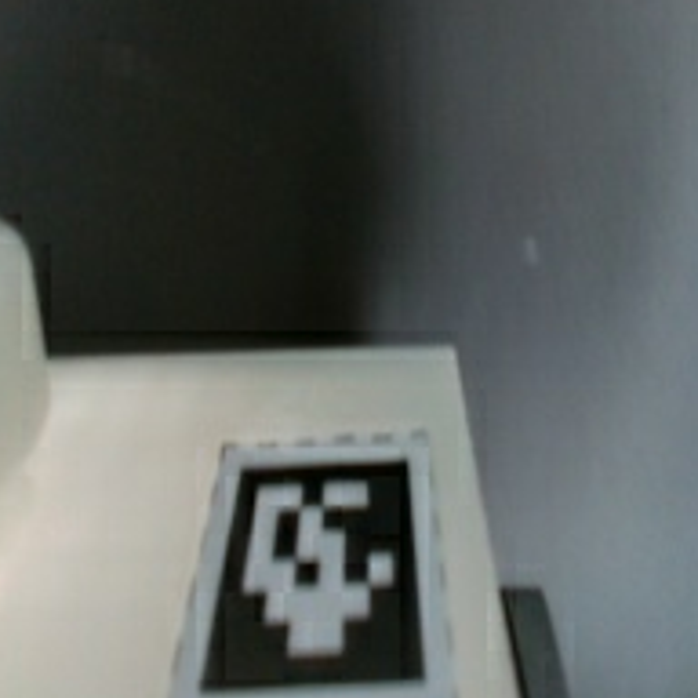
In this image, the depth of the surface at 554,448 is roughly 114 mm.
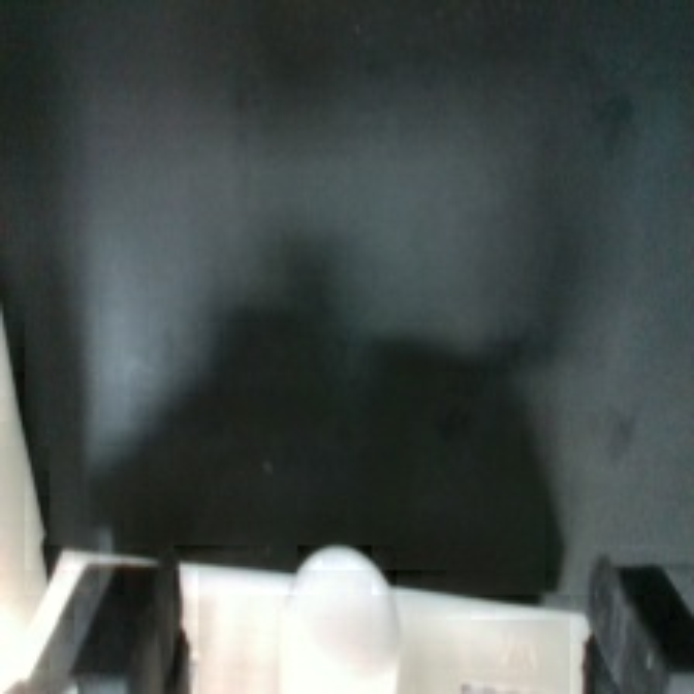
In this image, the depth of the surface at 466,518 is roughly 110 mm.
